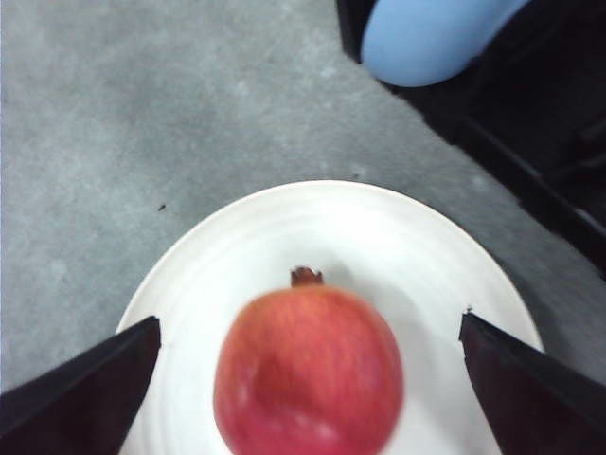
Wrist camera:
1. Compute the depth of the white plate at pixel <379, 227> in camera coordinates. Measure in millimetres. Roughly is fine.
226 mm
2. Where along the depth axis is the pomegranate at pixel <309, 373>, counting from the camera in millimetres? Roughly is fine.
141 mm
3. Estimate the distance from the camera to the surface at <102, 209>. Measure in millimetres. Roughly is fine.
271 mm
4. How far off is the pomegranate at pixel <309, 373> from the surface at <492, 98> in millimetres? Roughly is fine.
165 mm
